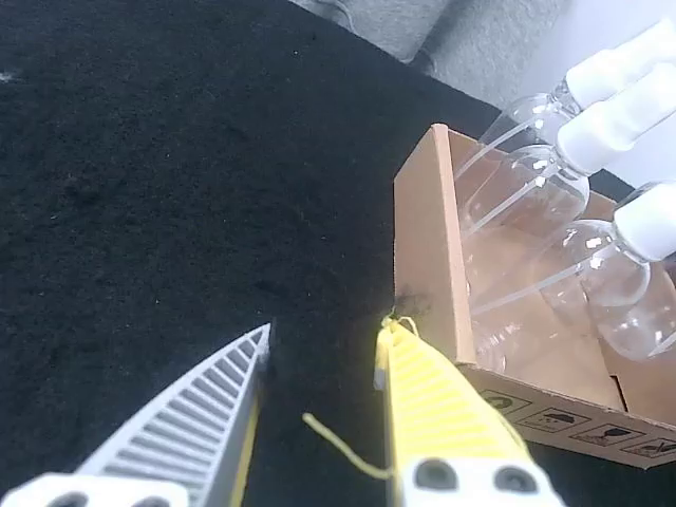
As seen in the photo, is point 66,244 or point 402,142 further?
point 402,142

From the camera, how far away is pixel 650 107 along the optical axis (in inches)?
6.59

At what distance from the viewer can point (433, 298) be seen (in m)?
0.21

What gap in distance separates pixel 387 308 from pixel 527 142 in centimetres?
10.7

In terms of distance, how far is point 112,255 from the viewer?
207 millimetres

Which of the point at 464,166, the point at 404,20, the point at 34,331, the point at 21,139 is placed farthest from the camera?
the point at 404,20

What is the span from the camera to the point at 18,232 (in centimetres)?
19.7

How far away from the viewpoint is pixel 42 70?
24.7cm

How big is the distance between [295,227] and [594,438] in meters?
0.18

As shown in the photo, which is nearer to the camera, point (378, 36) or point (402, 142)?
point (402, 142)

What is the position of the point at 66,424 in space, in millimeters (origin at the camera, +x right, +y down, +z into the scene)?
(-90, 61, 167)

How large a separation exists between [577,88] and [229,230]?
0.17 metres

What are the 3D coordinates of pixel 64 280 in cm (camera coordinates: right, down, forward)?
(-10.5, 1.3, 19.3)

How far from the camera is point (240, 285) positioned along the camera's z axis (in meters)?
0.22

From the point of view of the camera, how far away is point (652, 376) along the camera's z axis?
0.851ft

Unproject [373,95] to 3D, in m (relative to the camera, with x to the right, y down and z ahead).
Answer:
(0.034, -0.111, 0.352)

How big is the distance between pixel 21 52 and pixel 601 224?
0.29m

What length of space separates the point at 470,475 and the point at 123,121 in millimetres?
237

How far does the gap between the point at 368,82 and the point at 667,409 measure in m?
0.28

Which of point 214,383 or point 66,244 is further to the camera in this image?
point 66,244

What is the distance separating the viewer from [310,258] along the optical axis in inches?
9.69

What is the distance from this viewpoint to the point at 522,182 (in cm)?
21.2

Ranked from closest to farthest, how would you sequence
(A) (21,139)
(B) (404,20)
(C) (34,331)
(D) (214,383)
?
(D) (214,383)
(C) (34,331)
(A) (21,139)
(B) (404,20)
